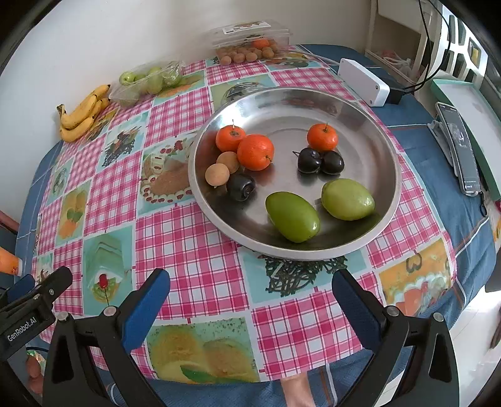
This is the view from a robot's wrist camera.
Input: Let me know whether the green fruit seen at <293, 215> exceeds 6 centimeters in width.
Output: No
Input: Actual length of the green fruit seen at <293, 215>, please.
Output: around 5.1 centimeters
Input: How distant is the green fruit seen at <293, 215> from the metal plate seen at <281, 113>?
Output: Roughly 16.7 centimeters in a straight line.
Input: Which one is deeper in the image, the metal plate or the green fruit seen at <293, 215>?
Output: The metal plate, I'd say.
